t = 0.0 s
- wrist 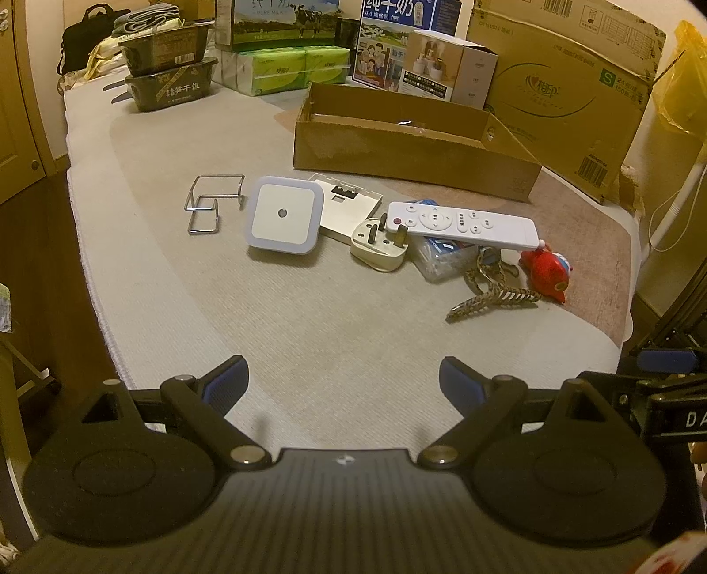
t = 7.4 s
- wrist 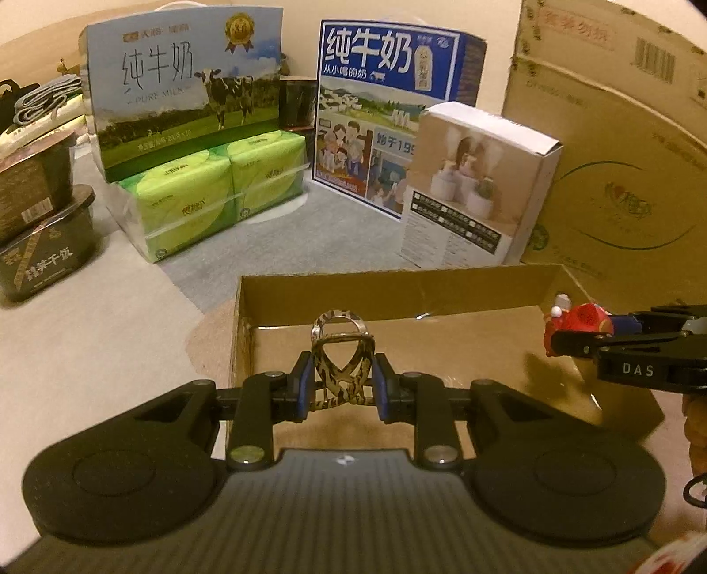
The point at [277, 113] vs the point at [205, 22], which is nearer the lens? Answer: the point at [205, 22]
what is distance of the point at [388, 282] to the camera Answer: 280 mm
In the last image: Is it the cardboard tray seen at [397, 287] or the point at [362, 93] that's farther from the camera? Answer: the point at [362, 93]
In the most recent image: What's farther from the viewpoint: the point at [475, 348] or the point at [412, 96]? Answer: the point at [412, 96]
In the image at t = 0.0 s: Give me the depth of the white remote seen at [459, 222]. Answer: 282 mm
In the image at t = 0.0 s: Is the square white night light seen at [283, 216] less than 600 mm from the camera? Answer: yes
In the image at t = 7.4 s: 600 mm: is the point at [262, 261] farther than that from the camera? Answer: no
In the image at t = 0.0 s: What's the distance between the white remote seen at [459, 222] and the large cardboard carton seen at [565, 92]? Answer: 454 mm
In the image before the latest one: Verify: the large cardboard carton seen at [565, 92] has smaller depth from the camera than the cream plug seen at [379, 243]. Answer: no
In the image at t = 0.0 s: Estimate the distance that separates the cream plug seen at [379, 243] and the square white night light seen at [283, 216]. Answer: 88 mm
